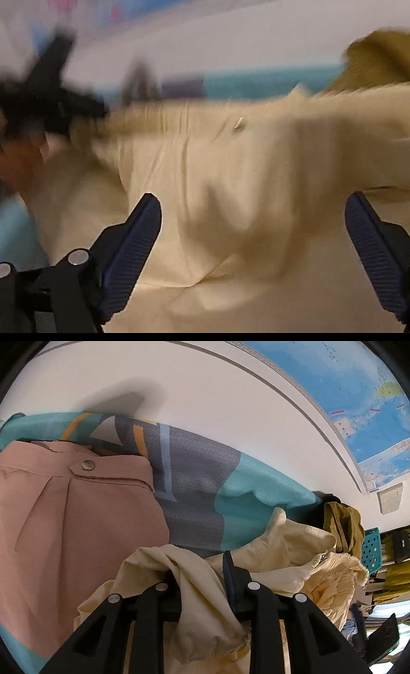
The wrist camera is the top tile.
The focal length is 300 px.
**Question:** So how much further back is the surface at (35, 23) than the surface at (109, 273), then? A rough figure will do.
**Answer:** 45cm

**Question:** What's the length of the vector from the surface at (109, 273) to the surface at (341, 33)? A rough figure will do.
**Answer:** 29cm

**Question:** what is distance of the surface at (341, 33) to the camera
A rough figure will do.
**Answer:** 25cm

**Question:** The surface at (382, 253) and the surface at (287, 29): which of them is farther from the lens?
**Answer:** the surface at (287, 29)

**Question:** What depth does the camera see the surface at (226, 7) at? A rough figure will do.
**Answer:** 30cm

